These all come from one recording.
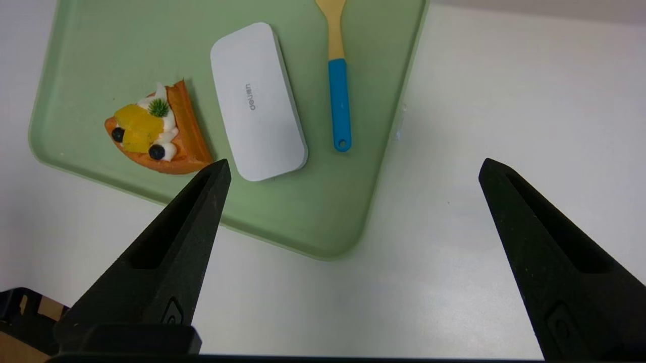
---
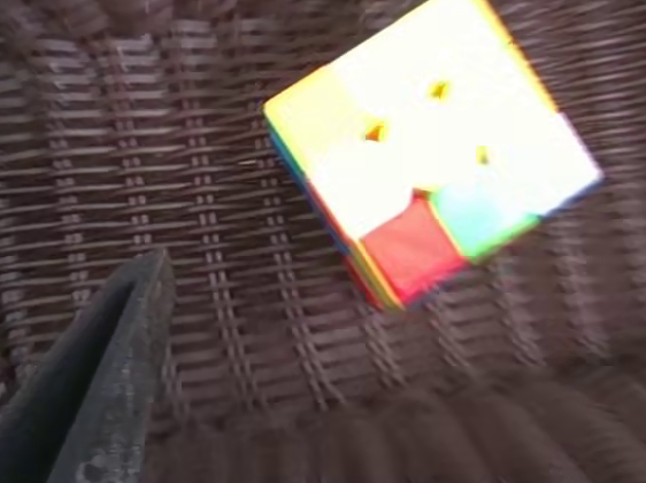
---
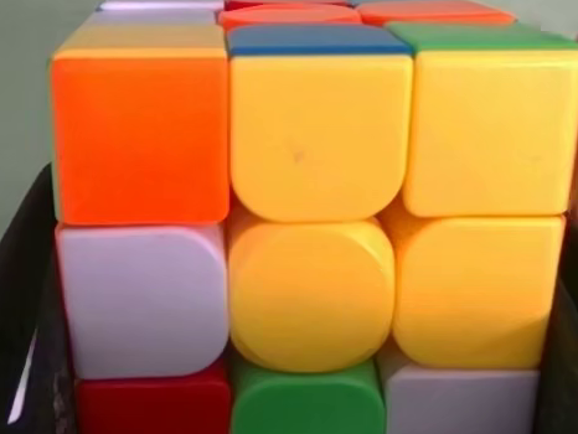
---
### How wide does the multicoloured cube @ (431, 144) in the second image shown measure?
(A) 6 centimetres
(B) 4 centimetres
(A)

